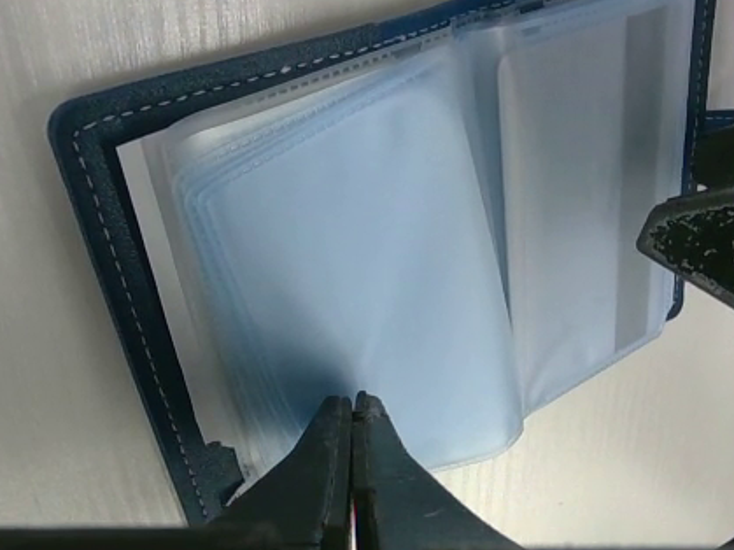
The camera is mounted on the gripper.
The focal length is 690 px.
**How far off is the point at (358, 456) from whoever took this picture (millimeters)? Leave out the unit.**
106

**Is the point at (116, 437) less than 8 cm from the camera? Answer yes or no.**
No

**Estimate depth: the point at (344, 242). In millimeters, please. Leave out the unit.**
134

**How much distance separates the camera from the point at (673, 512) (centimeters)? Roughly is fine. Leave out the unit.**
27

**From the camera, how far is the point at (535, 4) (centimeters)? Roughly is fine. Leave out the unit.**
14

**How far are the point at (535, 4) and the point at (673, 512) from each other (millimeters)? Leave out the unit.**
215

